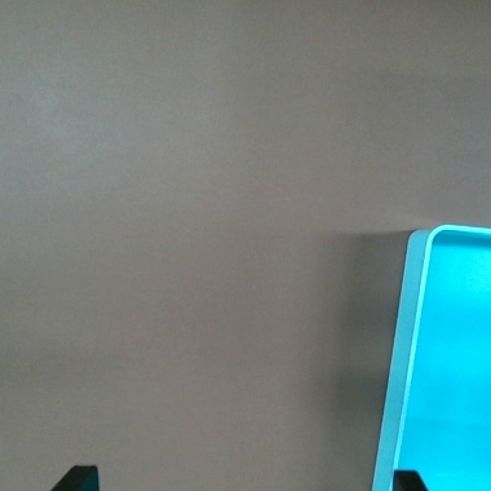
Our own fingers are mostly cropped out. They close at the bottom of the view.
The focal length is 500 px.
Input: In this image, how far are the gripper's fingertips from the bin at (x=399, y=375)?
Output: Distance is 0.312m.
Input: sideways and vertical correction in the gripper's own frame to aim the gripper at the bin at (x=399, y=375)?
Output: Move 0.119m right and 0.044m down.
